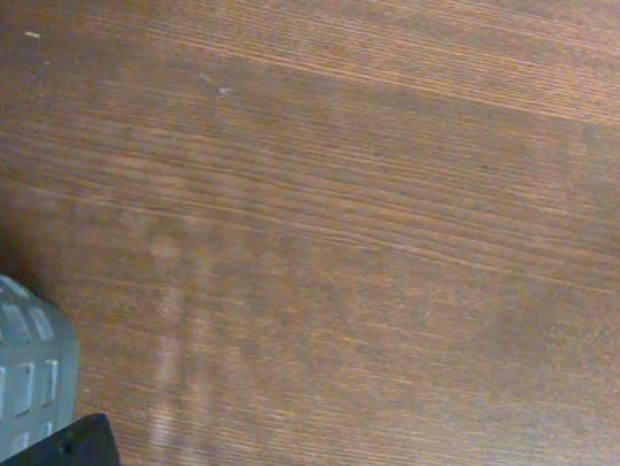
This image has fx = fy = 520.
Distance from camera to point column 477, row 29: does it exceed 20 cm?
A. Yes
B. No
A
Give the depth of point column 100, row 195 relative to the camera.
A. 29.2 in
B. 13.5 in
B
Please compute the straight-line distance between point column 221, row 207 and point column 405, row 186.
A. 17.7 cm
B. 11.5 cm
B
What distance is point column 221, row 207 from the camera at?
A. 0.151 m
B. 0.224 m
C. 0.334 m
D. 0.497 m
C
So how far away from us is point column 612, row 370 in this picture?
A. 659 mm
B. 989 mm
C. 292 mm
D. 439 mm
C
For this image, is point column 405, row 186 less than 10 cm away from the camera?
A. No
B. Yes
A
